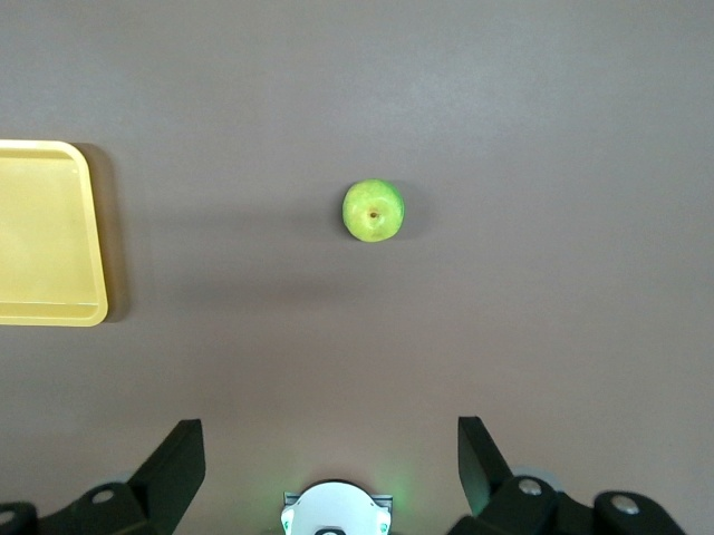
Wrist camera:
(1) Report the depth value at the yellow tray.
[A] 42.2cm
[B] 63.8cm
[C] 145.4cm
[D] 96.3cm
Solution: B
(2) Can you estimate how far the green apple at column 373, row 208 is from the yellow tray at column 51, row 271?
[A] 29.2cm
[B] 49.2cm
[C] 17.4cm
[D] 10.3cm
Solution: B
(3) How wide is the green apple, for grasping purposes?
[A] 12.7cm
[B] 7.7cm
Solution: B
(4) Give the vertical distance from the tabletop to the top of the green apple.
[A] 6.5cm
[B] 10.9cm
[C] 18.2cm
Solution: A
